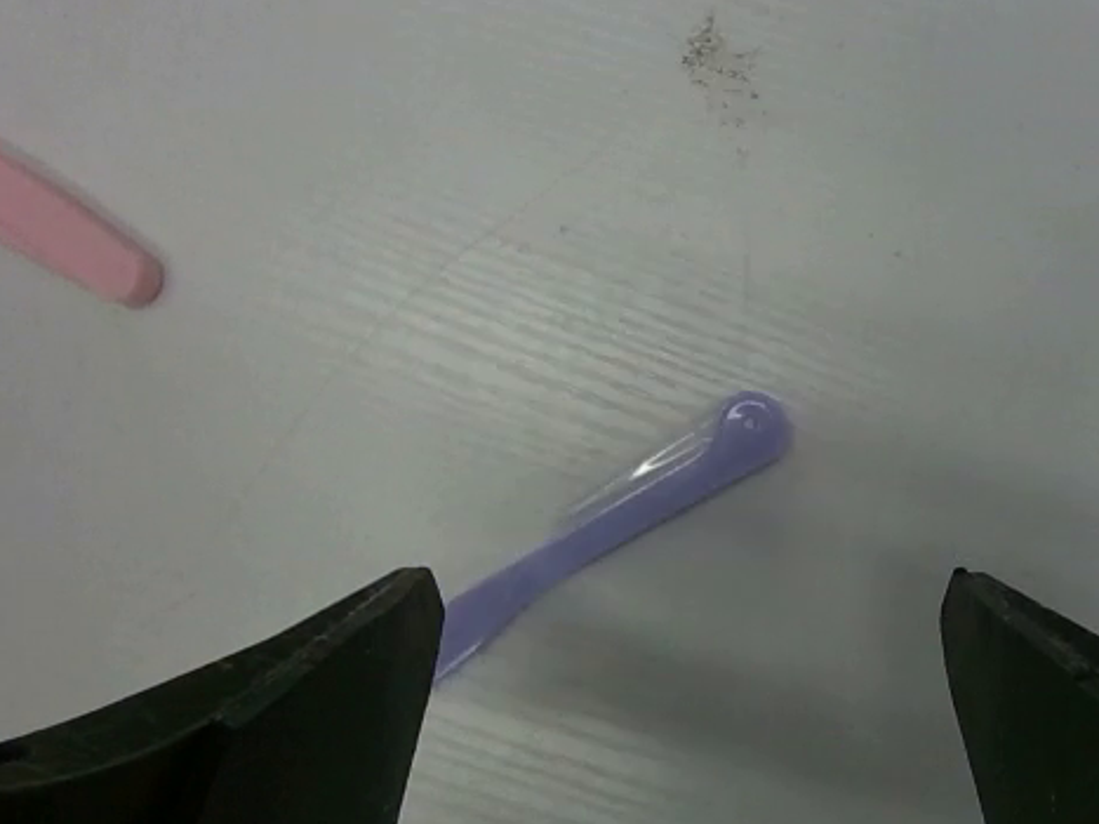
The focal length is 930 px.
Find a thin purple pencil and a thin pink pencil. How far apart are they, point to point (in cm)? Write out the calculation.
Thin purple pencil: pixel (624, 516), depth ≈ 19.3 cm
Thin pink pencil: pixel (36, 220), depth ≈ 19.5 cm
Gap across the image ≈ 14.1 cm
Depth gap = 19.5 - 19.3 = 0.2 cm
Total distance = √(gap across the image² + depth gap²) = √(14.1² + 0.2²) = 14.1 cm
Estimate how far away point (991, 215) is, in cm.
19.1
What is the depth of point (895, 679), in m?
0.192
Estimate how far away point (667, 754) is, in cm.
19.3
